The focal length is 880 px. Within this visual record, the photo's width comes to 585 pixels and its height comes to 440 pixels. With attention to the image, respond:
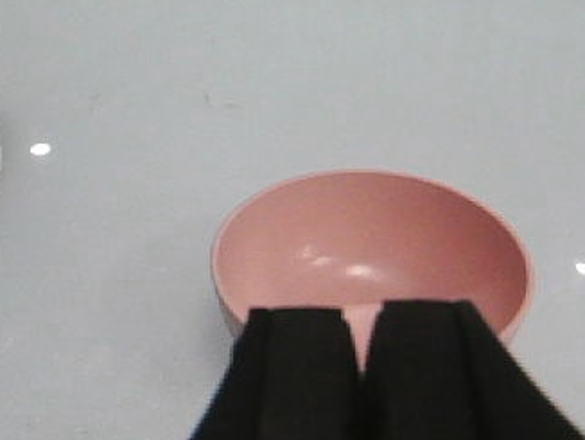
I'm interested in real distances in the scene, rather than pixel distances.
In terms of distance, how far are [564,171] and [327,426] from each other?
484 millimetres

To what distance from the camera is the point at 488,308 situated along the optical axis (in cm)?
37.4

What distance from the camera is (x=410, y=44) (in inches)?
27.52

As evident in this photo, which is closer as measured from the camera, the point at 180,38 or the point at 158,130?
the point at 158,130

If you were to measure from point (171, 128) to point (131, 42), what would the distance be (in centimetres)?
14.1

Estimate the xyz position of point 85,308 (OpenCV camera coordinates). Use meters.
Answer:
(-0.097, 0.040, 0.429)

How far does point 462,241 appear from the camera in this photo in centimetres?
40.9

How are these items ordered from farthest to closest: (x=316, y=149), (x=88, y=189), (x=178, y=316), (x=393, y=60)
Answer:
(x=393, y=60)
(x=316, y=149)
(x=88, y=189)
(x=178, y=316)

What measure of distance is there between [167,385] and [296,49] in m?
0.359

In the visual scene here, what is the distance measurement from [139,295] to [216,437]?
1.160ft

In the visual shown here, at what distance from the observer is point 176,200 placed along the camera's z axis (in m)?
0.504

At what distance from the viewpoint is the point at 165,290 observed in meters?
0.441

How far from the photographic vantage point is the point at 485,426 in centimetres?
9.0

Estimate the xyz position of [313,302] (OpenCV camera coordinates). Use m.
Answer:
(0.010, 0.038, 0.414)

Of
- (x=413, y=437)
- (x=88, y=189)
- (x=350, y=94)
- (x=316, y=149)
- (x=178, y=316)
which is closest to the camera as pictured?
(x=413, y=437)

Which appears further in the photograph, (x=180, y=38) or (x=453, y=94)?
(x=180, y=38)

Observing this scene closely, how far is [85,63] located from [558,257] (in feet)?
1.205

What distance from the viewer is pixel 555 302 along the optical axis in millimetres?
441

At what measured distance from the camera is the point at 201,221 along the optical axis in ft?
1.604

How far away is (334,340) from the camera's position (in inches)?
4.22

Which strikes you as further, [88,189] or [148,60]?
[148,60]

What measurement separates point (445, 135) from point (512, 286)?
0.748 ft

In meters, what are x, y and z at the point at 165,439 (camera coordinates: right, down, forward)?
(-0.050, 0.086, 0.367)
